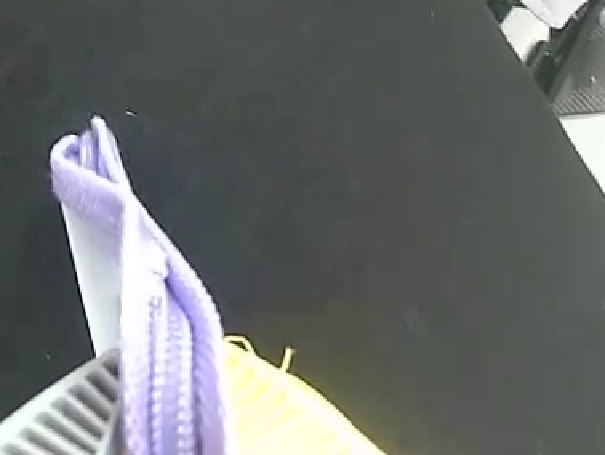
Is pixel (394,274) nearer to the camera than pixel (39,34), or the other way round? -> pixel (39,34)
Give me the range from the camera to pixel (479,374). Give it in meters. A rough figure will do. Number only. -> 0.48
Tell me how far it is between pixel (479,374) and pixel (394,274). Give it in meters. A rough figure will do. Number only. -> 0.10
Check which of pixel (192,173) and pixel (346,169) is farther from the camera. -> pixel (346,169)
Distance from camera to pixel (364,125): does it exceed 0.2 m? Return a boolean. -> True
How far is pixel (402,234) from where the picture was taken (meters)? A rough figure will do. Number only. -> 0.44
